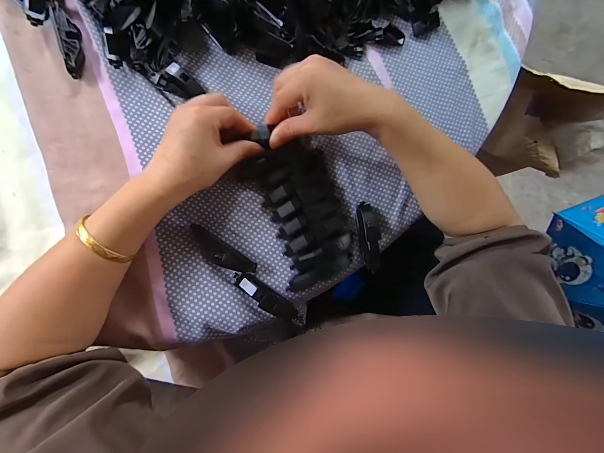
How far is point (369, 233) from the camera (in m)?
0.293
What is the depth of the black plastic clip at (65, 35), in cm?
28.0
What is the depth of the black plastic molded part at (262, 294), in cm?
28.3
